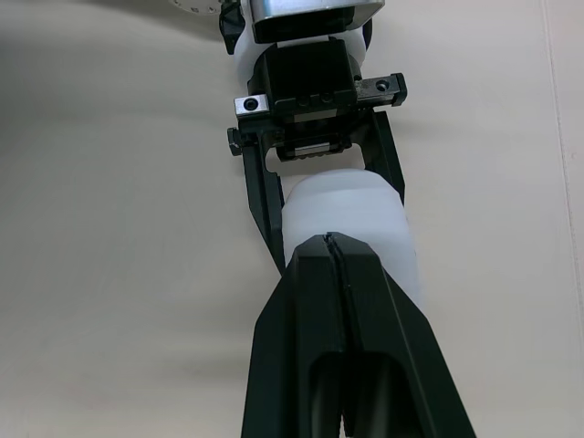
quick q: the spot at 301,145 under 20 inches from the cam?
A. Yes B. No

A

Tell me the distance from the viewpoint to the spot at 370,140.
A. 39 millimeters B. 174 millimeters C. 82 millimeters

B

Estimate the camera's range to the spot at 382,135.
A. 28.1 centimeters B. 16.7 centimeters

B

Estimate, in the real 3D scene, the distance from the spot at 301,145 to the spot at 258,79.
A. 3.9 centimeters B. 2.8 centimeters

A

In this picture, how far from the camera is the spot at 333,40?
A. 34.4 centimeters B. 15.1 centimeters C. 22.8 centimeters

B

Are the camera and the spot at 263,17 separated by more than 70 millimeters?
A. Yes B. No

A

